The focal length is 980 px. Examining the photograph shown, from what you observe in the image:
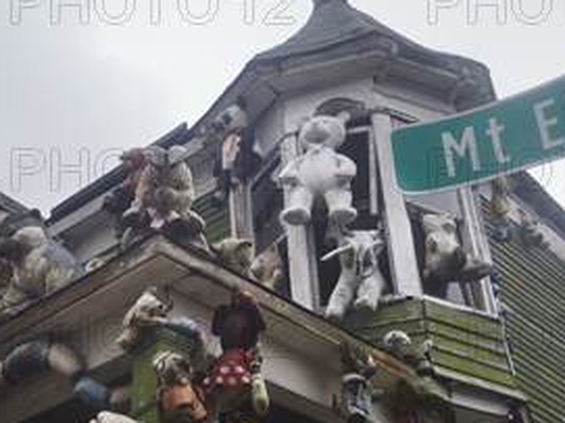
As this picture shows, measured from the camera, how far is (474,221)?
10.2m

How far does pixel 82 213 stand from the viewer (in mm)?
12578

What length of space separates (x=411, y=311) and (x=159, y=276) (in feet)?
10.3

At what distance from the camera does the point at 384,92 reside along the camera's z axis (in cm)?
1038

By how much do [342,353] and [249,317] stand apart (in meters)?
1.14

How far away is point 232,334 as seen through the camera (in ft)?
19.9

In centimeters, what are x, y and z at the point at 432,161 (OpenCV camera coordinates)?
(91, -30, 607)

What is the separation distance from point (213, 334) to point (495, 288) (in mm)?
4457

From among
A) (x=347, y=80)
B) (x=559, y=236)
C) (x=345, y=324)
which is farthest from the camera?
(x=559, y=236)

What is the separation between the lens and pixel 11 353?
6806 millimetres

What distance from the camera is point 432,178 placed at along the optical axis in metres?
6.05

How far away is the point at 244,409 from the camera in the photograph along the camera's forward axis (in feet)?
21.8

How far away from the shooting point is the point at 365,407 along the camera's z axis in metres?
6.81

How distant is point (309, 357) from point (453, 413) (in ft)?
5.27

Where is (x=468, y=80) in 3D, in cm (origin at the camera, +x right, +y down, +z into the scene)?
(197, -140, 1064)

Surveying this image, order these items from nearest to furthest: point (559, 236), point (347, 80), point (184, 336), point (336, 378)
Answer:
point (184, 336), point (336, 378), point (347, 80), point (559, 236)

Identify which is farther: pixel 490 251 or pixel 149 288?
pixel 490 251

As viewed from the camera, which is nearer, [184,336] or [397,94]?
[184,336]

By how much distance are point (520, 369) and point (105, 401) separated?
526 cm

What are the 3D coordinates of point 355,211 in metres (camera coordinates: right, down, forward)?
(0.67, 0.00, 9.13)

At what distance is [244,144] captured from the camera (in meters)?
10.7

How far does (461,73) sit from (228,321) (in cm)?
547

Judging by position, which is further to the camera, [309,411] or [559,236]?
[559,236]
